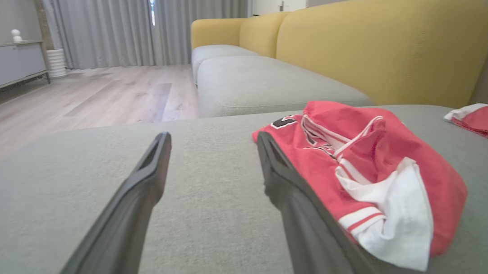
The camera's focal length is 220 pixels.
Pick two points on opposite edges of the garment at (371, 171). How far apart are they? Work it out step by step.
True span ≈ 22.6 cm
Opposite edges: (306, 107), (447, 246)
Span in pixels = √((447 − 306)² + (246 − 107)²) = 198 px
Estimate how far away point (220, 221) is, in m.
0.220
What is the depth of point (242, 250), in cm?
19.4
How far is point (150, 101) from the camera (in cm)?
183.5
